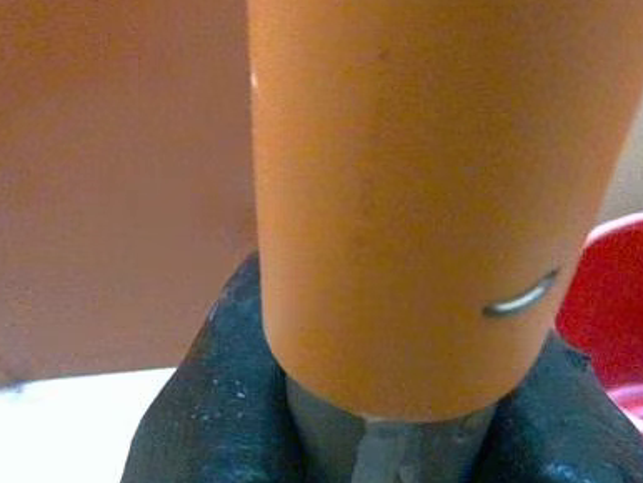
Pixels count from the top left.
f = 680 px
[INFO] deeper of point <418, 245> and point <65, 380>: Point <65, 380>.
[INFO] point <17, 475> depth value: 91 centimetres.
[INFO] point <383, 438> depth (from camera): 6 centimetres.
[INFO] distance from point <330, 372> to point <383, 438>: 1 centimetre.
